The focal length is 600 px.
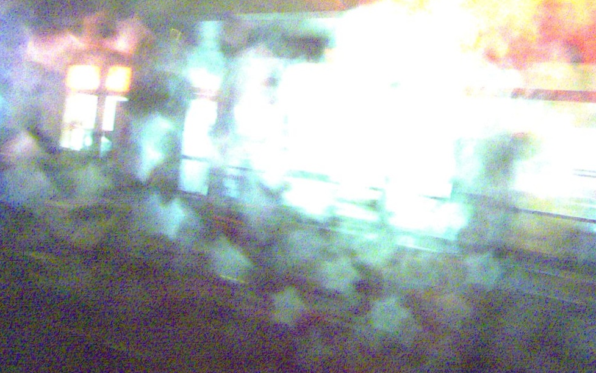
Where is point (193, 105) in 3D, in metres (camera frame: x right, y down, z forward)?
(-2.54, -1.92, 15.32)

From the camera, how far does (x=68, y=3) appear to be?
56.4 feet

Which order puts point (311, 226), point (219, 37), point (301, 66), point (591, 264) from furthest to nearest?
point (219, 37) > point (301, 66) > point (311, 226) > point (591, 264)

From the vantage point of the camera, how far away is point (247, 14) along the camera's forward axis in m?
9.24

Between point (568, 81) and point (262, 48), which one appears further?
point (262, 48)

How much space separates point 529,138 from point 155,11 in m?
6.49

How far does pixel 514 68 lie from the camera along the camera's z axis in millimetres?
8268

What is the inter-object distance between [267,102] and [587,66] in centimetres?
663

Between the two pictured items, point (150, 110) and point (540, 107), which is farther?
point (150, 110)

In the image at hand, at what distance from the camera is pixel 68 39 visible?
17166 millimetres

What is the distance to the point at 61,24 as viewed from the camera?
1732cm

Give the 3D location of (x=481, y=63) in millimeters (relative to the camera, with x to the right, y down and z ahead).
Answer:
(2730, -1769, 8700)

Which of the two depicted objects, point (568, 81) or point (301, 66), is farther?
point (301, 66)

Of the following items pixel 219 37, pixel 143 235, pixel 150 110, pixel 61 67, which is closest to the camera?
pixel 143 235

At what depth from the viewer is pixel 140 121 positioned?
16.3 m

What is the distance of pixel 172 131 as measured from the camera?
15543 millimetres

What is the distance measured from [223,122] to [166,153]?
6.42 m

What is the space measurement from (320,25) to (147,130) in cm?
805

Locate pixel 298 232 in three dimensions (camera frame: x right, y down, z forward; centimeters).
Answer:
(2, 36, 503)

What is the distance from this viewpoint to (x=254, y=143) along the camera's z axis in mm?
11752

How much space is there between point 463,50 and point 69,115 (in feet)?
43.6

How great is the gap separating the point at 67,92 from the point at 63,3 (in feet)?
8.55

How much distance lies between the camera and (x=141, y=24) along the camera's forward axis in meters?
11.3
